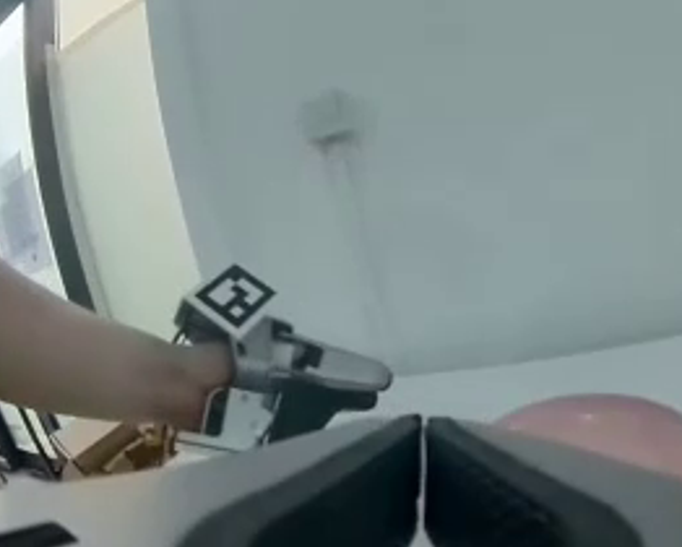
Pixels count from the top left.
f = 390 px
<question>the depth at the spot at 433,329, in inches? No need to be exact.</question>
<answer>29 inches.</answer>
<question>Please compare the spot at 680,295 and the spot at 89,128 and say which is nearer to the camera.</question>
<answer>The spot at 680,295.</answer>
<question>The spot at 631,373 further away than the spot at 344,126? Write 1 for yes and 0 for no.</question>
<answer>0</answer>
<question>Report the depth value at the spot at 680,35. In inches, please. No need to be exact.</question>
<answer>17 inches.</answer>
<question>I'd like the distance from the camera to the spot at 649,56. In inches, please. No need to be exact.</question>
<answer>19 inches.</answer>
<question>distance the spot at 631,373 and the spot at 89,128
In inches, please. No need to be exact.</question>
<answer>69 inches.</answer>
